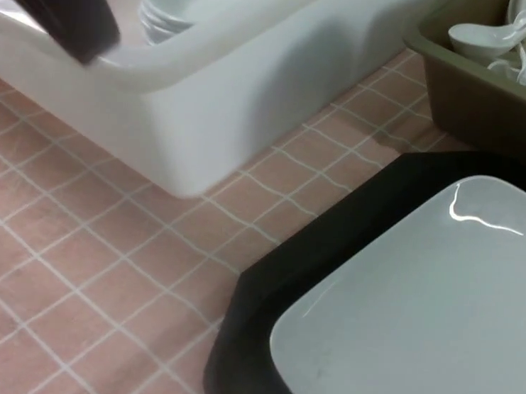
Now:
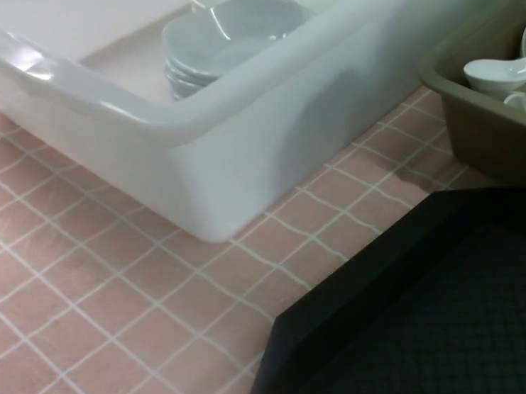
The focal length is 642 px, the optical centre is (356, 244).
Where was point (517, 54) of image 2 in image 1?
[503, 20]
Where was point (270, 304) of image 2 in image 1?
[239, 260]
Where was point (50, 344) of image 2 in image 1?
[12, 293]
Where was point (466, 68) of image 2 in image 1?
[451, 31]
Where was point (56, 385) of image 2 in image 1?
[16, 334]
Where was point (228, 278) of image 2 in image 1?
[198, 234]
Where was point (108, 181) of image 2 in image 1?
[77, 130]
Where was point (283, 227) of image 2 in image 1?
[258, 186]
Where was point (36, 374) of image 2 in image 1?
out of view
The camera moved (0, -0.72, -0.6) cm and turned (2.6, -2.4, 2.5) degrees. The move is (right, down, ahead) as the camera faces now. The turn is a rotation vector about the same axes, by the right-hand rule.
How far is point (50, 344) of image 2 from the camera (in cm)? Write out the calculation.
Match in image 1: (12, 293)
Lens distortion: small
Without the rotation = (12, 293) rotated by (-2.6, 2.4, -2.5) degrees = (47, 335)
Parallax in y = 335 - 344 = -9 px, too small to triangulate
Depth by eye ~ 46.5 cm
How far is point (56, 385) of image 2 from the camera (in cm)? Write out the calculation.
Match in image 1: (16, 334)
Lens distortion: small
Without the rotation = (16, 334) rotated by (-2.6, 2.4, -2.5) degrees = (52, 376)
Parallax in y = 376 - 385 = -9 px, too small to triangulate
Depth by eye ~ 44.1 cm
